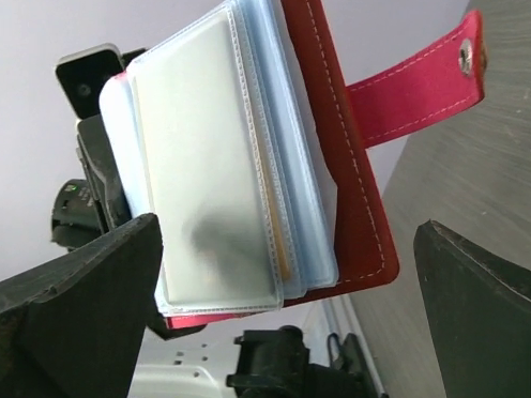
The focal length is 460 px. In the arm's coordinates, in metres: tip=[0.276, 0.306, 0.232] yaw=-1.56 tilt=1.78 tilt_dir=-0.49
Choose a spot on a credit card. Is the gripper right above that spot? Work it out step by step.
Credit card: pixel (273, 226)
Spot straight below the gripper: (287, 227)
Offset right in the image ≈ 0.004 m
Offset up in the image ≈ -0.011 m
Image right, in the arm's axes = (cos(yaw), sin(yaw)) = (cos(-1.56), sin(-1.56)) = (0.011, -1.000)
Image up, in the arm's axes = (-sin(yaw), cos(yaw)) = (1.000, 0.011)
Move = offset right × image right + offset up × image up = 0.004 × (0.011, -1.000) + (-0.011) × (1.000, 0.011) = (-0.011, -0.004) m
Goal = tip + move = (0.276, 0.306) + (-0.011, -0.004) = (0.265, 0.302) m
Distance to move = √((-0.011)² + (-0.004)²) = 0.012 m
Lined up (within 0.02 m)? 0.012 < 0.02, so yes
